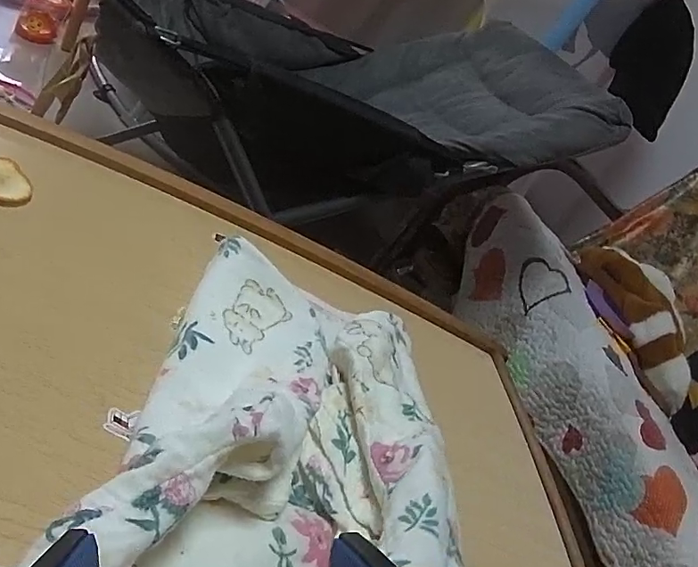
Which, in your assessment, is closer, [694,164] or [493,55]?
[493,55]

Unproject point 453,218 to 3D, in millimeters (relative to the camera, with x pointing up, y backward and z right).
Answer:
(145, -1466, 232)

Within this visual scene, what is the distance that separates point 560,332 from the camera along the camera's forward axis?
3.764 feet

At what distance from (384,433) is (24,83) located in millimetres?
1507

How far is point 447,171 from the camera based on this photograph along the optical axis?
38.06 inches

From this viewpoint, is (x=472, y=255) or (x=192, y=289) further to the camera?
(x=472, y=255)

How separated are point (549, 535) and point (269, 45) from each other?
3.450 ft

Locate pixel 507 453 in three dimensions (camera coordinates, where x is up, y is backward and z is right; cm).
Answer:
(-12.0, -47.2, 12.0)

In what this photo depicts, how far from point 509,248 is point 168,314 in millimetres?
1064

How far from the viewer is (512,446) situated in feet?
1.60

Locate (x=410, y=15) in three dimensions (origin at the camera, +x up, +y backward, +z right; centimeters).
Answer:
(60.7, -143.1, 15.8)

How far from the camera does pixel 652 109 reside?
5.275ft

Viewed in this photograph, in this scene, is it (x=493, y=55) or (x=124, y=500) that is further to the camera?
(x=493, y=55)

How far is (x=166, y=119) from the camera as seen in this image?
0.92 m

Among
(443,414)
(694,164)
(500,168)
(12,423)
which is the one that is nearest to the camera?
(12,423)

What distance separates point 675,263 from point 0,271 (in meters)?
1.60

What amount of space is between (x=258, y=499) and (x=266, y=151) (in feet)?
2.22

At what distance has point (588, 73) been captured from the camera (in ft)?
5.57

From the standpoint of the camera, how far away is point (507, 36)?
1272 mm

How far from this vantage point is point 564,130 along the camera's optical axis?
0.98m

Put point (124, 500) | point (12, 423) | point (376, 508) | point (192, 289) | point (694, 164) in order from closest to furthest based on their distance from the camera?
point (124, 500), point (12, 423), point (376, 508), point (192, 289), point (694, 164)

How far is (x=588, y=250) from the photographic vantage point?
1432mm

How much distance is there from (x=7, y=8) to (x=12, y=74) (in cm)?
47.7
